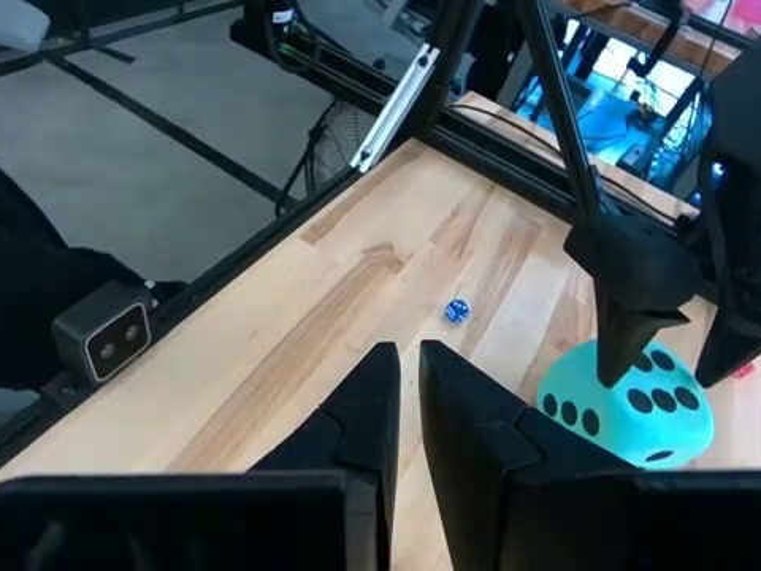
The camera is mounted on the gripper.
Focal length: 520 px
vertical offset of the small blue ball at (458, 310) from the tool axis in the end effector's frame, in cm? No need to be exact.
down by 12cm
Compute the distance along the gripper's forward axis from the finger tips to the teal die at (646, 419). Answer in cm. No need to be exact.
approximately 17cm
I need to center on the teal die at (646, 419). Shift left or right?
right
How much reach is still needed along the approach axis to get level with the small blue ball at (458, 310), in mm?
approximately 302mm
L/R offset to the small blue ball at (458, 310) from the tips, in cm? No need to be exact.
right by 6cm
